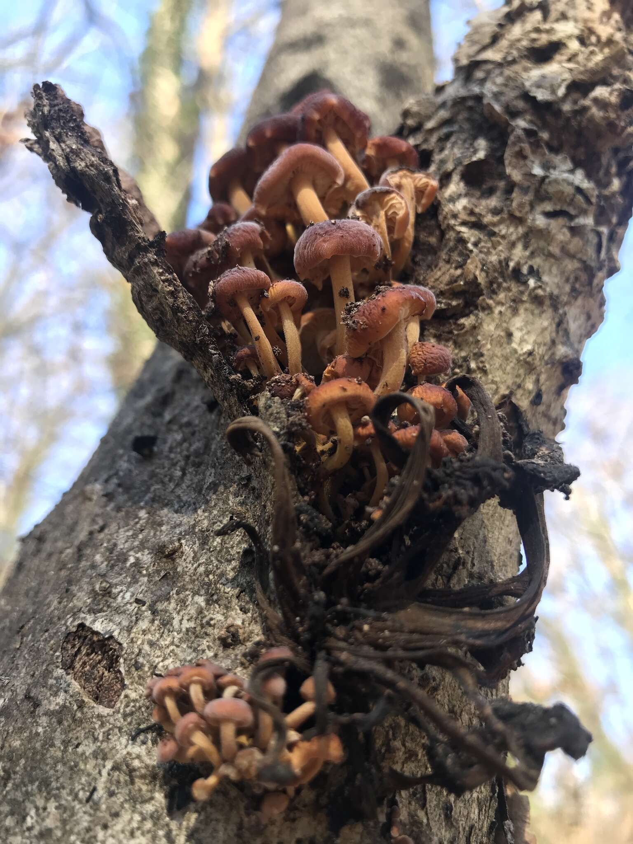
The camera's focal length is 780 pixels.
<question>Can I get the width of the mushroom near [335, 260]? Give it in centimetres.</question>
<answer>2.3 cm</answer>
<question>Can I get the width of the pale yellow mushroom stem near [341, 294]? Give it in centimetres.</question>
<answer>0.6 cm</answer>
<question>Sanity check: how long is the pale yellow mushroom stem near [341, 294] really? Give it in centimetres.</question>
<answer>3.0 cm</answer>
